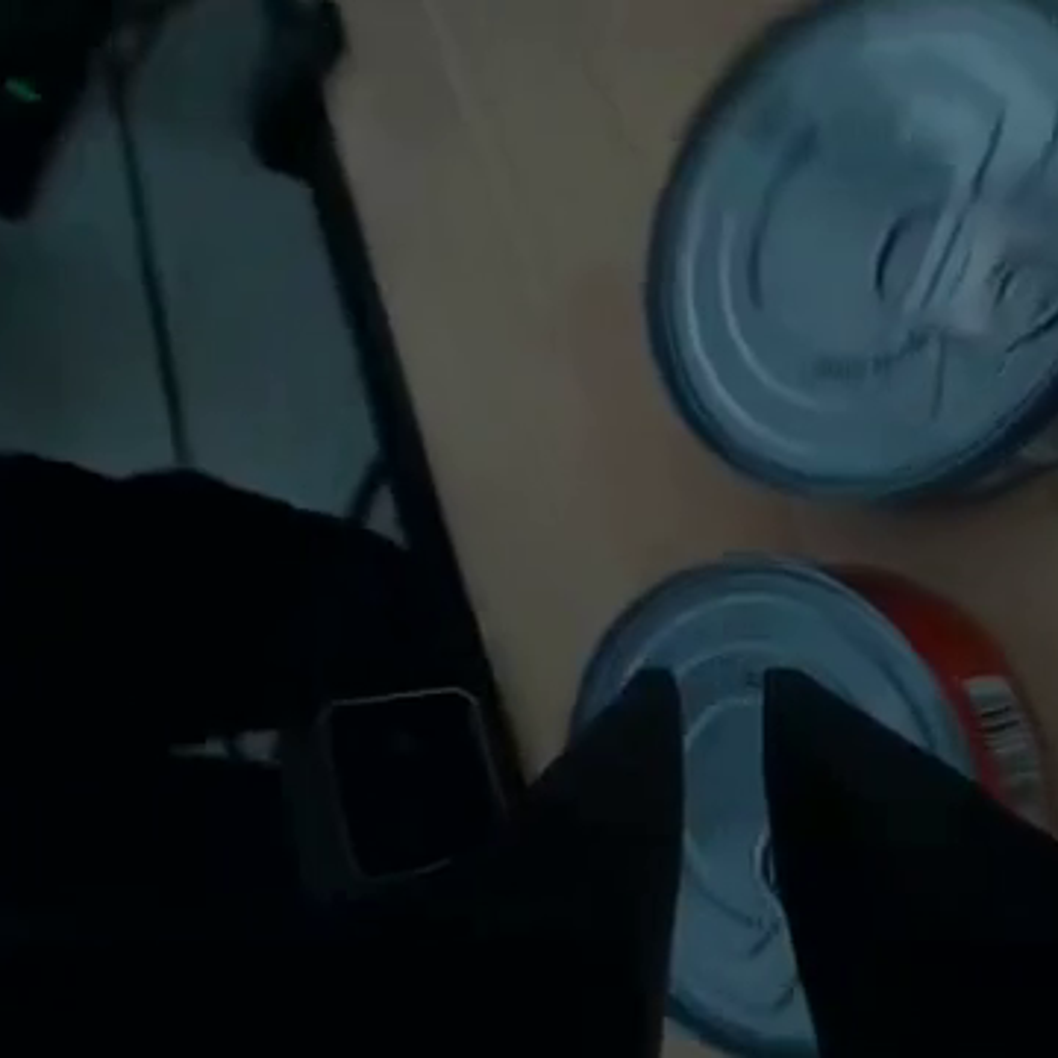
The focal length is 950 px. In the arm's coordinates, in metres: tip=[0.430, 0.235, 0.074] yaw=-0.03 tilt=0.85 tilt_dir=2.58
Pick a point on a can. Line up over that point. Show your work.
Can: pixel (912, 248)
Going straight down, the gripper lands at: (923, 666)
Gap right in the image ≈ -0.001 m
Gap up in the image ≈ 0.063 m
Image right, in the arm's axes = (cos(yaw), sin(yaw)) = (cos(-0.03), sin(-0.03)) = (1.000, -0.030)
Image up, in the arm's axes = (-sin(yaw), cos(yaw)) = (0.030, 1.000)
Move = gap right · image right + gap up · image up = -0.001 · (1.000, -0.030) + 0.063 · (0.030, 1.000) = (0.001, 0.063) m
Target = tip + move = (0.430, 0.235) + (0.001, 0.063) = (0.431, 0.298) m
Length of the move = √(0.001² + 0.063²) = 0.063 m
Lined up before moving (within 0.02 m)? 0.063 ≥ 0.02, so no
